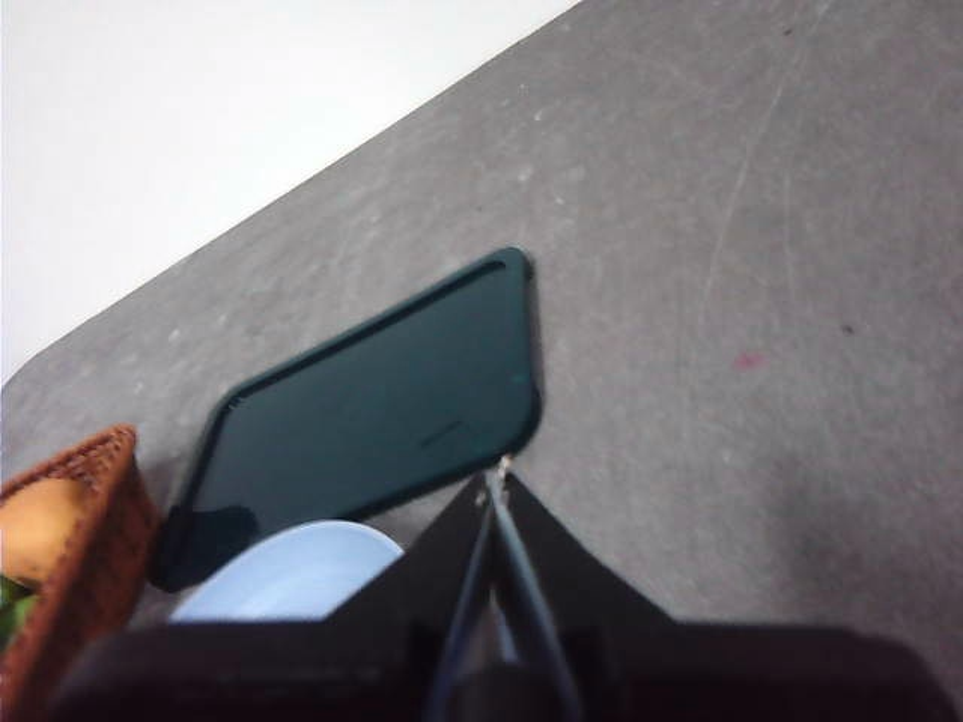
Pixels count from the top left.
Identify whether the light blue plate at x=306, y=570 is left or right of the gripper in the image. left
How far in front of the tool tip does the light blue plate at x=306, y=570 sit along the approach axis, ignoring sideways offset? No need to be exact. 16 cm
